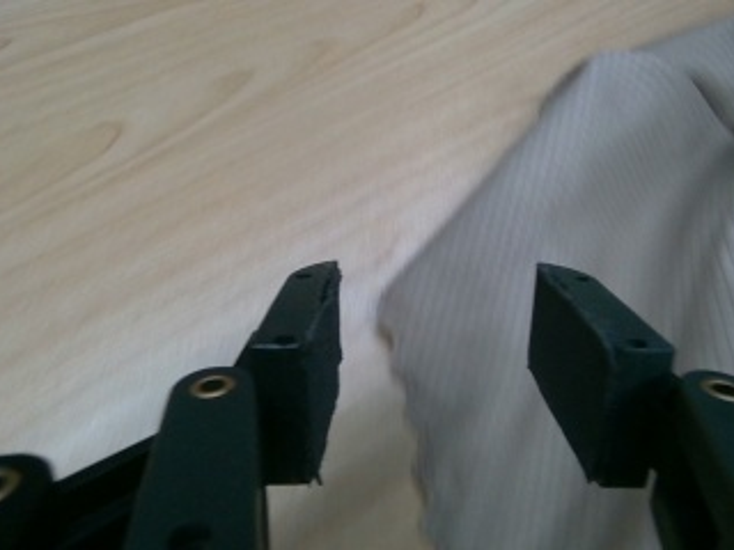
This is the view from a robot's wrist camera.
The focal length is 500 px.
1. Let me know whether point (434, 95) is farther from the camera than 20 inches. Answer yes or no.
No.
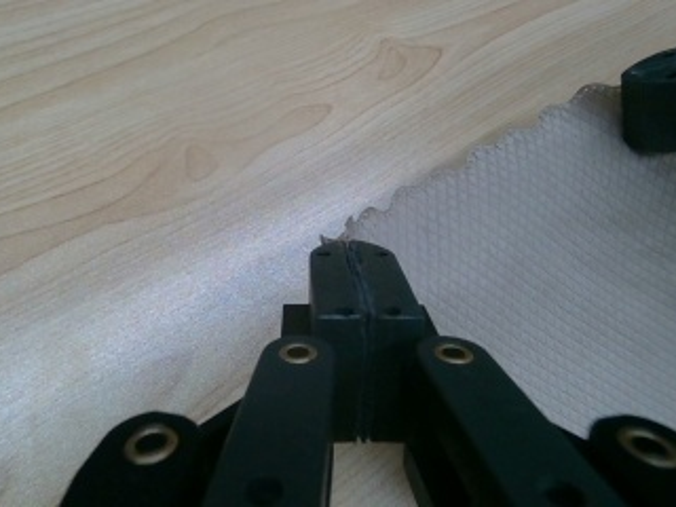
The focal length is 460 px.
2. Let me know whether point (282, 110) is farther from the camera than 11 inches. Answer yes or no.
No.
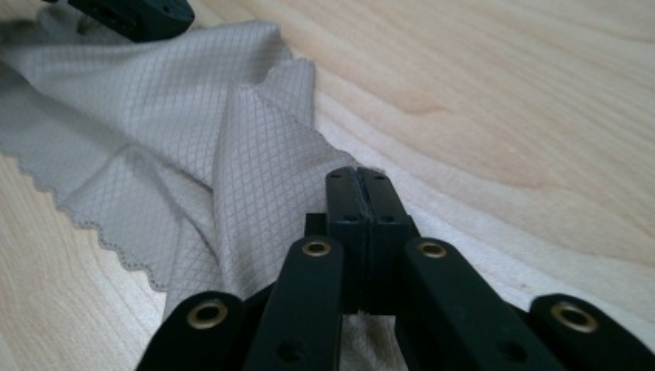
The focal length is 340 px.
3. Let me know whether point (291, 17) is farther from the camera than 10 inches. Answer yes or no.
No.
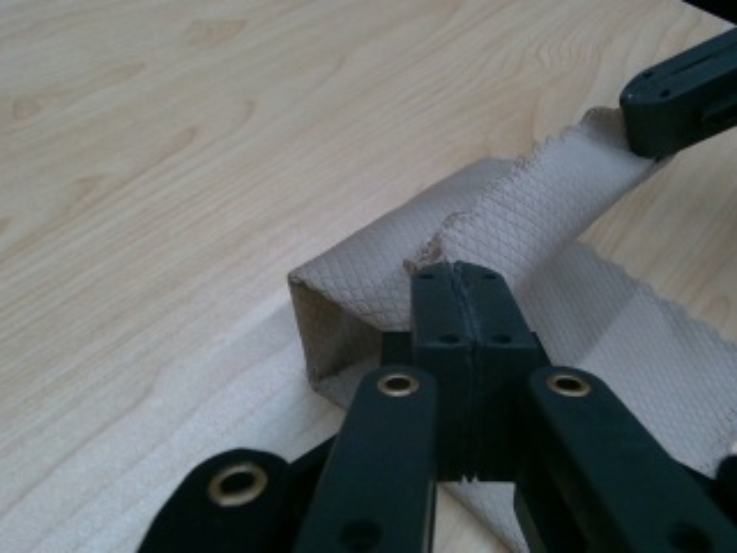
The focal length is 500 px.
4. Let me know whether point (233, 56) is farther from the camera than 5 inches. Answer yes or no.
Yes.
